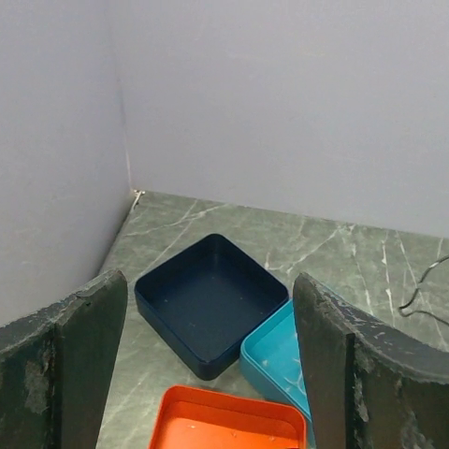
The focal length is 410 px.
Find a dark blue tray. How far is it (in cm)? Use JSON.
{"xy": [209, 294], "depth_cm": 69.3}
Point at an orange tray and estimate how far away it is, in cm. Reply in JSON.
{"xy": [209, 420], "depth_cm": 54.6}
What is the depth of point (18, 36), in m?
0.432
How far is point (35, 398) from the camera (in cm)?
7.7
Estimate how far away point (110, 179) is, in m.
0.748
